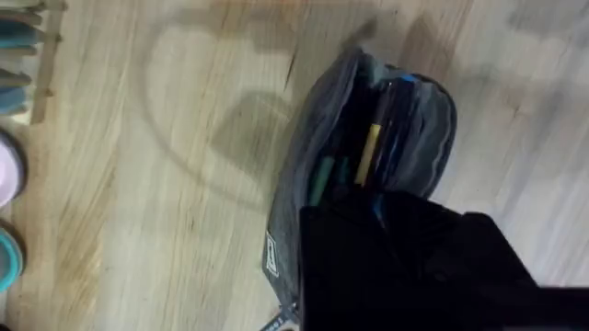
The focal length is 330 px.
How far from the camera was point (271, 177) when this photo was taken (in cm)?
32.0

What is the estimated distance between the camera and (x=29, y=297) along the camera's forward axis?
0.352m

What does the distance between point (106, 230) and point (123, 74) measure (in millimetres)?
153

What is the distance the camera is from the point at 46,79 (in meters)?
0.292

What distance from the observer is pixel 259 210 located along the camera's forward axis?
329mm

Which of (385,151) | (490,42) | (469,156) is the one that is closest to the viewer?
(385,151)

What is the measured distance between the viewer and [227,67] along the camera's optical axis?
0.295 meters

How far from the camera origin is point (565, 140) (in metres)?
0.314

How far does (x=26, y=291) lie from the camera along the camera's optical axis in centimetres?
35.0

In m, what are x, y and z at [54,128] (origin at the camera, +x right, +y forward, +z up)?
(-0.217, 0.307, 0.037)

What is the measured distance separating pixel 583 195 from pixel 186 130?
389mm

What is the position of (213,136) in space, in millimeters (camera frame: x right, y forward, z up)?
(-72, 310, 30)

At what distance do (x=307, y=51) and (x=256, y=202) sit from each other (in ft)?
0.487

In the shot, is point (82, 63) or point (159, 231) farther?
point (159, 231)

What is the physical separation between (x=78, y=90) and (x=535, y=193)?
0.439 m

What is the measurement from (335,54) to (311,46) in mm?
22

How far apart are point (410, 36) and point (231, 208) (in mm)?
226

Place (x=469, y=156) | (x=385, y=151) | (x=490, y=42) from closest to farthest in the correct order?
1. (x=385, y=151)
2. (x=490, y=42)
3. (x=469, y=156)

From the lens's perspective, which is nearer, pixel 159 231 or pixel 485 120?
pixel 485 120

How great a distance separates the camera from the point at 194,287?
1.150ft

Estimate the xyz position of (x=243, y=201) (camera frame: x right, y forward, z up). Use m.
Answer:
(-0.047, 0.327, -0.032)

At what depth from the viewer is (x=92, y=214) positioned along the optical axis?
1.078ft
